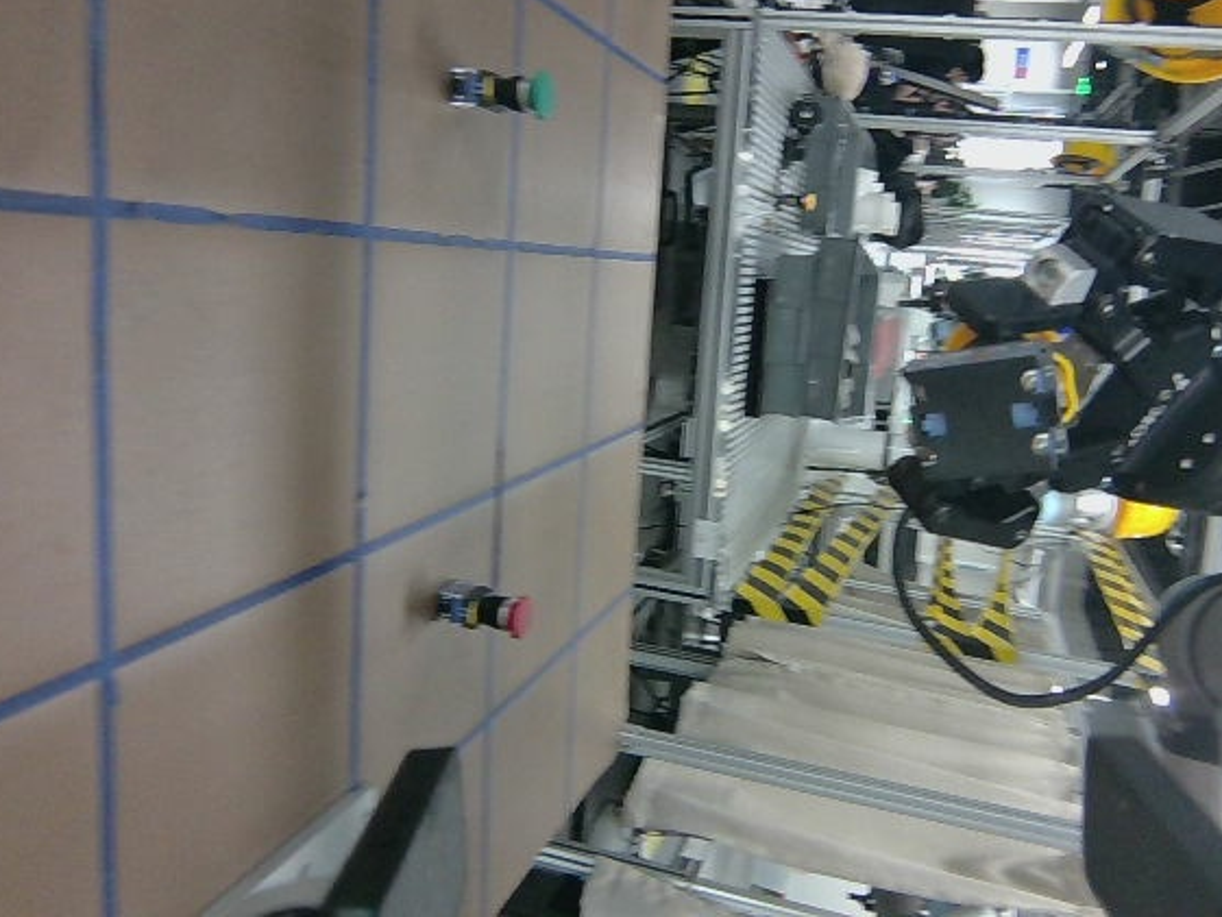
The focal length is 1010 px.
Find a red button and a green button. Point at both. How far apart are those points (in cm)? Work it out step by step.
Red button: pixel (480, 613), depth ≈ 89.2 cm
Green button: pixel (502, 88), depth ≈ 83.1 cm
Offset across the image ≈ 44.6 cm
Depth offset = 89.2 − 83.1 = 6.1 cm
Distance = √(offset across the image² + depth offset²) = √(44.6² + 6.1²) = 45.0 cm
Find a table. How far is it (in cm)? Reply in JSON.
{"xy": [203, 417], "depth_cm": 59.2}
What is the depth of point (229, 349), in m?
0.61
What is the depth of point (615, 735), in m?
1.51
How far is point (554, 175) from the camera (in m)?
1.04
